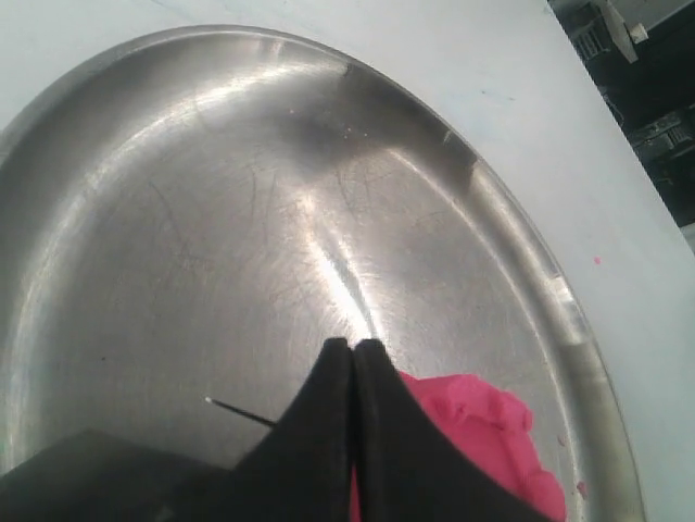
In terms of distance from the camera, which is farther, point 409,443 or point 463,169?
point 463,169

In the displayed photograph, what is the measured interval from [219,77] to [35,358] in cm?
10.1

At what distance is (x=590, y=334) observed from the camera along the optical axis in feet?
0.82

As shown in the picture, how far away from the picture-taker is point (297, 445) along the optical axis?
76 millimetres

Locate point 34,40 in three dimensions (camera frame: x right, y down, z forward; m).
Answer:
(-0.087, -0.055, 0.151)

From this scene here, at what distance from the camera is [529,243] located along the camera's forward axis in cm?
25.7

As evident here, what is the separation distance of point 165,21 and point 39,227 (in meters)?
0.10

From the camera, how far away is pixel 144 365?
12.5 centimetres

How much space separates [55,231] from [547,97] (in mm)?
409

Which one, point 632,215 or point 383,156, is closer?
point 383,156

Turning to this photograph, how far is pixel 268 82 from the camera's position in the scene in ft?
0.63

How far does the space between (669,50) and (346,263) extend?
3.40 meters

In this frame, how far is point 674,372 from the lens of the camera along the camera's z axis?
1.128 ft

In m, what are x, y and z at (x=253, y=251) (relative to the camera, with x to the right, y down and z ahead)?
(-0.028, 0.005, 0.161)

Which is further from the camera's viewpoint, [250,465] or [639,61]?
[639,61]

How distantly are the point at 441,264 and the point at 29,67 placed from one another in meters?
0.16

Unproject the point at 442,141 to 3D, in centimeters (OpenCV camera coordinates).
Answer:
(4.5, -4.4, 24.9)

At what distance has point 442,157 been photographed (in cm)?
24.8

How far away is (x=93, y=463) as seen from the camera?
109mm

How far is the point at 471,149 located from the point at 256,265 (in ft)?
0.46

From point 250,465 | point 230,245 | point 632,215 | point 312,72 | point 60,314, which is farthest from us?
point 632,215

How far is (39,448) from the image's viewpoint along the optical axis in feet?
0.34

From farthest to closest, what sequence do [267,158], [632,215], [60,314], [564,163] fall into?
[632,215] → [564,163] → [267,158] → [60,314]
